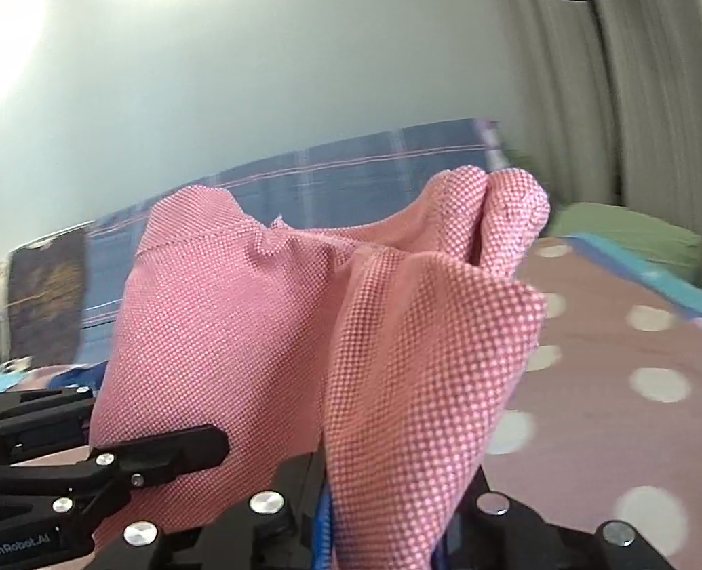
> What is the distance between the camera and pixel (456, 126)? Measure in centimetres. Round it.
About 128 centimeters from the camera.
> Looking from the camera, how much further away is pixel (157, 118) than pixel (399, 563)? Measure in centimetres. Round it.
Pixel (157, 118) sits 128 centimeters further back.
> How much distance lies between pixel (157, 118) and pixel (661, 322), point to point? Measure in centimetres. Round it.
Close to 161 centimeters.
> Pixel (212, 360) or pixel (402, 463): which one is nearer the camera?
Pretty sure it's pixel (402, 463).
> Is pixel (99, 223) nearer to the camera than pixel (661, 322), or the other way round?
That would be pixel (661, 322).
